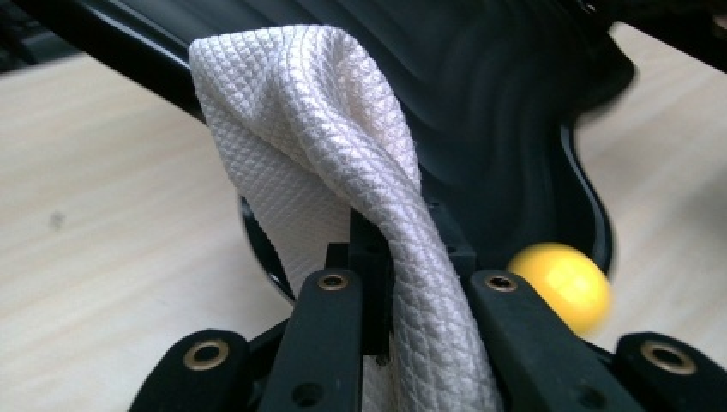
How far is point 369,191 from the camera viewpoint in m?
0.081

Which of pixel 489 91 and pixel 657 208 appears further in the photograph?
pixel 657 208

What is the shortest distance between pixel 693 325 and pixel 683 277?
3.9 cm

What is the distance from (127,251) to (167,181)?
6.8cm

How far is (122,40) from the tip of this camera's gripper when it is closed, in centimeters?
10.8

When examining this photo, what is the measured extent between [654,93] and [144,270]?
1.780 feet

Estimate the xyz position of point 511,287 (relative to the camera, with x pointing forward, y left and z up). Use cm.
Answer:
(7.4, -3.0, -1.6)

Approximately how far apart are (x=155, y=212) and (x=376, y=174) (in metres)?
0.272

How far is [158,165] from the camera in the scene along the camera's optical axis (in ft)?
1.059

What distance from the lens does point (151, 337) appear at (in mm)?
240

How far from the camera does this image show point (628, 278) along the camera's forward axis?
282 millimetres

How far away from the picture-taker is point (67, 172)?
1.029ft

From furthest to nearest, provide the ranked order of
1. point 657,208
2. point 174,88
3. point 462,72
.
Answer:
point 657,208 → point 462,72 → point 174,88

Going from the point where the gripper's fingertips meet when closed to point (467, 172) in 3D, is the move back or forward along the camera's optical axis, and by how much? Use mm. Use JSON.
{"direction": "forward", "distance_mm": 62}

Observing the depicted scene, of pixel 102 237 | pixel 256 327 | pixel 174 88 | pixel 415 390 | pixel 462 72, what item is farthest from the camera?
pixel 102 237

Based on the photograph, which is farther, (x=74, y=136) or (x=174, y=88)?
(x=74, y=136)

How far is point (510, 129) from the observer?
0.646 ft

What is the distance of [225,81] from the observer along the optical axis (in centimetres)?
10.1

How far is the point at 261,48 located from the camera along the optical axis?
0.098 metres

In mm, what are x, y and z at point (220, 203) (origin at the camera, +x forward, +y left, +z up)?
(303, 116, 2)

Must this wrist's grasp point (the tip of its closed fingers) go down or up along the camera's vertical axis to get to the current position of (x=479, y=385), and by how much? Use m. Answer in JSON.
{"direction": "down", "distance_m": 0.023}

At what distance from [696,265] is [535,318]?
327mm

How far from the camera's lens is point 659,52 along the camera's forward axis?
47.4cm

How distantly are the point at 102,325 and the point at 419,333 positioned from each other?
0.841 feet

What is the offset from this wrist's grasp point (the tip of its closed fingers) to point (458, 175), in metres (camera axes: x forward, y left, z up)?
(0.059, -0.035, 0.022)

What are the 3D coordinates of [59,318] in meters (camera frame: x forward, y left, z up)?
(0.244, 0.201, -0.074)

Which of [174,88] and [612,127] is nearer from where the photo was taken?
[174,88]
